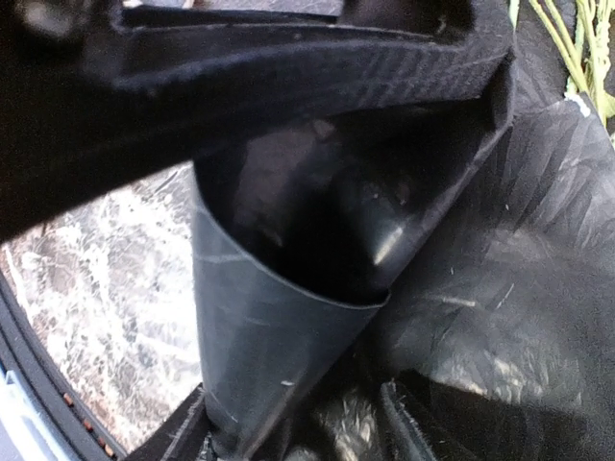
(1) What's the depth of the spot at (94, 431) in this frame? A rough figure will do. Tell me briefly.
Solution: The camera is 15 cm from the spot at (94, 431).
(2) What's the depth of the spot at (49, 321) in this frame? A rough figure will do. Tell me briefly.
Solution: The camera is 17 cm from the spot at (49, 321).
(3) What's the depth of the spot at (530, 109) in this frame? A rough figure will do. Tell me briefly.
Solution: The camera is 11 cm from the spot at (530, 109).
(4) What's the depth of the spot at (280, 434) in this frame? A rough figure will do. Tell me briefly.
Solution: The camera is 11 cm from the spot at (280, 434).
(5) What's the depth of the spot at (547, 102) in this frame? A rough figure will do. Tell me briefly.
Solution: The camera is 10 cm from the spot at (547, 102).
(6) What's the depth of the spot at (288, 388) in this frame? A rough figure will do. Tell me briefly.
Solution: The camera is 6 cm from the spot at (288, 388).
